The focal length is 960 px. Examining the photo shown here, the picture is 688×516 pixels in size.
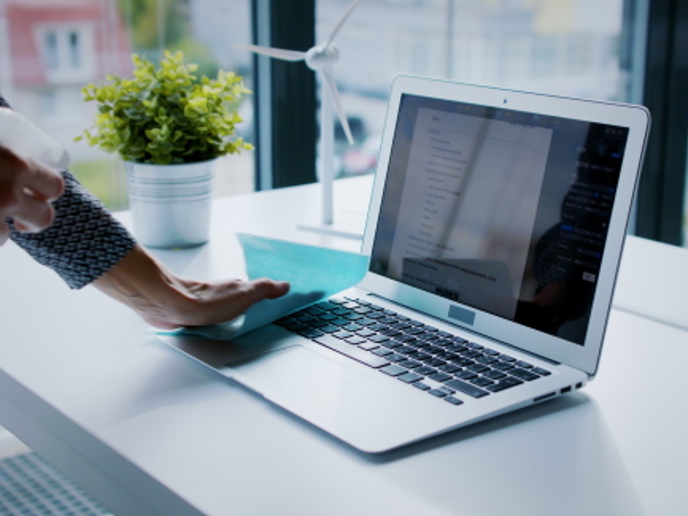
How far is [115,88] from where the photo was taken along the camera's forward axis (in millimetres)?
1416

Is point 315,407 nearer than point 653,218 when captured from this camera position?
Yes

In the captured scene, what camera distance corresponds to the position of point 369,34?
2.46m

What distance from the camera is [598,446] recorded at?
0.81m

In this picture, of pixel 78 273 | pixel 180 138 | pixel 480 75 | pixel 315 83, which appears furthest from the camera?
pixel 480 75

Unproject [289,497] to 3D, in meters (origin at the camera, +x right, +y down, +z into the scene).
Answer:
(-0.04, 0.18, 0.72)

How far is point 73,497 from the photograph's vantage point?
2.21 m

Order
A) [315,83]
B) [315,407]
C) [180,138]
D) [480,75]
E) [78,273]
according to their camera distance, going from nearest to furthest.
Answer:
[315,407], [78,273], [180,138], [315,83], [480,75]

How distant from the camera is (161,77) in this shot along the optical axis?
1414mm

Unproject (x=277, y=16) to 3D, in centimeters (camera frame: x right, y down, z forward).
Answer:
(-14, -51, 201)

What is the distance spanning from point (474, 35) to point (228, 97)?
4.72ft

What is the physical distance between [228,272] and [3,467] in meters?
1.34

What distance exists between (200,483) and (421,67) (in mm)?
2026

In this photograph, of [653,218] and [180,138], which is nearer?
[180,138]

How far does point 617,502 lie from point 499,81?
216 centimetres

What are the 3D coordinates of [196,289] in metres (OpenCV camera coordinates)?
(-0.16, 0.04, 1.07)

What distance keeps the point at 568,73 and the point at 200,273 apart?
6.22 ft

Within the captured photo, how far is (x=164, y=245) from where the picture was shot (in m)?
1.40

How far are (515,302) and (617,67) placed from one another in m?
1.94

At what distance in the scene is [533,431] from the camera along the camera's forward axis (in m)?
0.83

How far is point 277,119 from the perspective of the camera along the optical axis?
210 centimetres

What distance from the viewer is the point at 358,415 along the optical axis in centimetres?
84

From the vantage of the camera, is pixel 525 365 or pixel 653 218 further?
pixel 653 218
